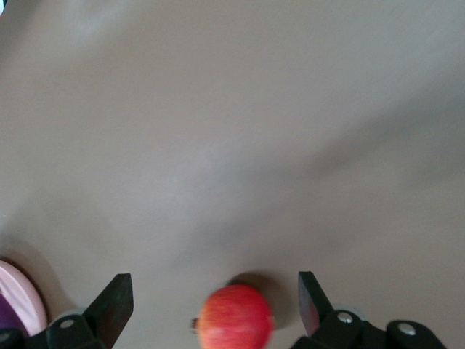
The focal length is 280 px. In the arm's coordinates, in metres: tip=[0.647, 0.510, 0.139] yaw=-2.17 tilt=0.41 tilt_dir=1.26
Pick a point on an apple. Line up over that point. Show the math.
Apple: pixel (236, 318)
Spot straight below the gripper: (274, 204)
Gap right in the image ≈ -0.019 m
Gap up in the image ≈ -0.096 m
Image right, in the arm's axes = (cos(yaw), sin(yaw)) = (cos(-2.17), sin(-2.17)) = (-0.564, -0.826)
Image up, in the arm's axes = (-sin(yaw), cos(yaw)) = (0.826, -0.564)
Move = gap right * image right + gap up * image up = -0.019 * (-0.564, -0.826) + (-0.096) * (0.826, -0.564) = (-0.069, 0.070) m
Target = tip + move = (0.647, 0.510) + (-0.069, 0.070) = (0.578, 0.580) m
Distance to move = sqrt((-0.069)^2 + 0.070^2) = 0.098 m
Lined up before the move (within 0.02 m)? 0.098 >= 0.02, so no
